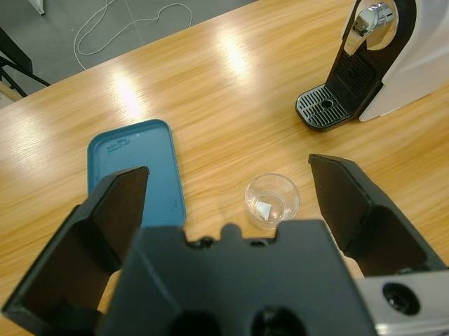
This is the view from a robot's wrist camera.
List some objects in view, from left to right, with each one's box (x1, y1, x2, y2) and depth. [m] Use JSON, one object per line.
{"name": "black chair", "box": [0, 28, 50, 97], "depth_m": 0.984}
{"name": "blue tray", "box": [88, 120, 186, 227], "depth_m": 0.414}
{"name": "clear glass cup", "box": [245, 173, 300, 230], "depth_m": 0.357}
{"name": "coffee machine", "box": [296, 0, 449, 131], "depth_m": 0.252}

